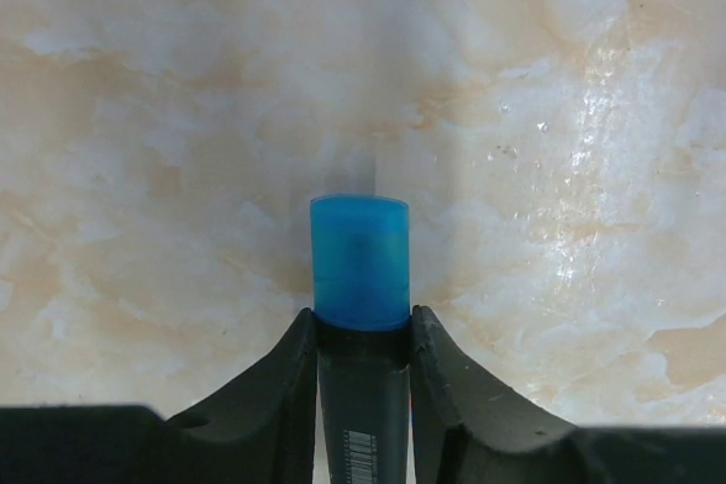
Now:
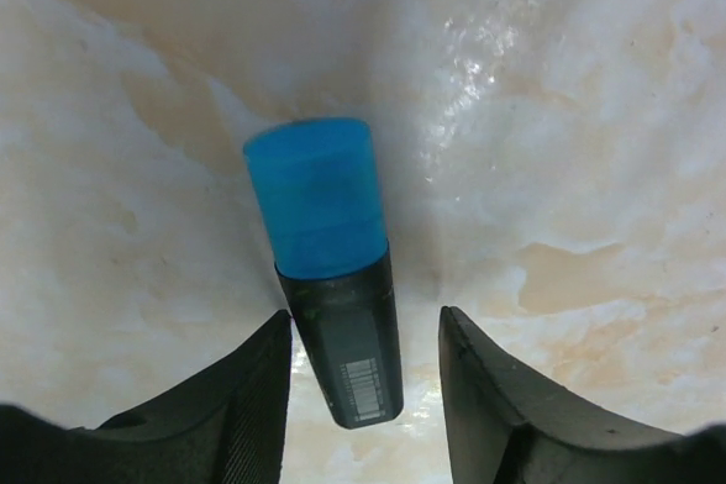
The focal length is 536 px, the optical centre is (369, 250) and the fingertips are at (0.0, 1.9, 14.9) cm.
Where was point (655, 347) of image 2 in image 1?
out of view
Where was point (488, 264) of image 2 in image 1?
[626, 359]
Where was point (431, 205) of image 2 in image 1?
[556, 331]
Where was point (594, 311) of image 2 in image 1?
out of view
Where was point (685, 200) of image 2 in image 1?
out of view
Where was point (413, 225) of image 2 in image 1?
[547, 349]
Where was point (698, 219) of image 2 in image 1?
out of view
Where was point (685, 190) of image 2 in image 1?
out of view
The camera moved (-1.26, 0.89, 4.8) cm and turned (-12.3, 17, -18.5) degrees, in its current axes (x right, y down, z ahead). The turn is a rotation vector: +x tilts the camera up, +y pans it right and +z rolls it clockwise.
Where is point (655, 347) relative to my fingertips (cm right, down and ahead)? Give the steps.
In image 1: out of view, so can't triangulate
Depth ≈ 18.5 cm
Right of the camera = (x - centre x) * depth / focal length = (655 - 369) * 18.5 / 536 = 9.9 cm
Down from the camera = (y - centre y) * depth / focal length = (347 - 250) * 18.5 / 536 = 3.3 cm
From the fingertips = (right, down, depth) - fingertips = (9.9, 3.3, 18.5) - (0.0, 1.9, 14.9) = (9.9, 1.4, 3.6) cm
Between the fingers? no
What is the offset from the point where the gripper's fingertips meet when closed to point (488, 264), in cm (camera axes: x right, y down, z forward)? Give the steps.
In image 1: (626, 359)
Lens distortion: small
Corrected for the turn = (626, 359) rotated by (12.3, -17, 18.5) degrees = (423, 283)
Disparity in x = 423 - 488 = -65 px
Pixels from centre = 423 - 369 = 54 px
Depth = (focal length * move right - pixels from centre * move ahead) / disparity = (536 * (-1.26) - 54 * 4.8) / (-65) = (-675.36 - 259.2) / (-65) = -934.56 / (-65) = 14.4 cm
Right of the camera = (x - centre x) * depth / focal length = (488 - 369) * 14.4 / 536 = 3.2 cm
Down from the camera = (y - centre y) * depth / focal length = (264 - 250) * 14.4 / 536 = 0.4 cm
From the fingertips = (right, down, depth) - fingertips = (3.2, 0.4, 14.4) - (0.0, 1.9, 14.9) = (3.2, -1.5, -0.5) cm
Between the fingers? maybe
